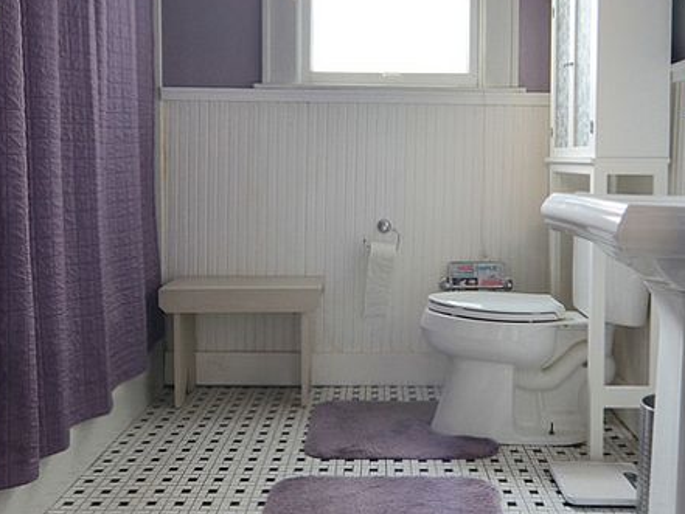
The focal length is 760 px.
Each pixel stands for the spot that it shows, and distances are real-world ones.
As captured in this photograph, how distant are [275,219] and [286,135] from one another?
0.35 metres

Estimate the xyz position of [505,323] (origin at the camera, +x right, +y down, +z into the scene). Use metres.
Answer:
(0.53, 0.21, 2.44)

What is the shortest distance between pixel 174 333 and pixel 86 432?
2.06 feet

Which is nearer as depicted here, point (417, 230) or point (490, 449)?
point (490, 449)

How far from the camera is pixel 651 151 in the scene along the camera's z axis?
2290 mm

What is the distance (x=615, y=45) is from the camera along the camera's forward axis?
2.23 meters

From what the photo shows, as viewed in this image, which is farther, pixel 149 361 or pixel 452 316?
pixel 149 361

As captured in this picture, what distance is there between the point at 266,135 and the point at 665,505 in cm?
206

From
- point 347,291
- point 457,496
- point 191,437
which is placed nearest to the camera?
point 457,496

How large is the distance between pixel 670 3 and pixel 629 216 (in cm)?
124

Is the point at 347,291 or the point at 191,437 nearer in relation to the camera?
the point at 191,437

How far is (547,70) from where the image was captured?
3.07 metres

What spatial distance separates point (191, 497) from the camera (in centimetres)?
221

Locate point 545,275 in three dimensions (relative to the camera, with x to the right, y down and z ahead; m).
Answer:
(0.85, 0.07, 3.11)

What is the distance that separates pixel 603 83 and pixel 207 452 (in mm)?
1726

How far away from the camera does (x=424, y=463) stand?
7.95ft

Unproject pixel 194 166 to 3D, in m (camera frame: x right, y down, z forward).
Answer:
(-0.60, -0.38, 3.14)

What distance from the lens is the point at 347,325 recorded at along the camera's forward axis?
321 centimetres

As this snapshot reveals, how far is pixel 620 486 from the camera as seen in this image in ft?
7.27

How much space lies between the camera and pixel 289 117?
3.10m

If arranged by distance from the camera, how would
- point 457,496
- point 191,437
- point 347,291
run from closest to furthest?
point 457,496 → point 191,437 → point 347,291

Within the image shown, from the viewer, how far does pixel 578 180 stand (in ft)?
9.31

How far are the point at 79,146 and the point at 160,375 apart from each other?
49.7 inches
